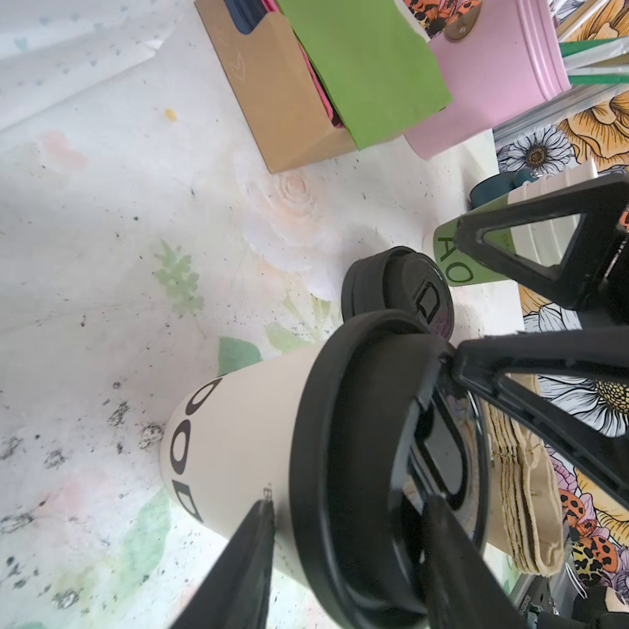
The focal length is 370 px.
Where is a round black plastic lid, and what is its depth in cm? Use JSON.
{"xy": [396, 278], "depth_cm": 26.0}
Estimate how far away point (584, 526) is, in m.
0.679
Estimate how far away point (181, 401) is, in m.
0.172
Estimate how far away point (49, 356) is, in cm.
13.8
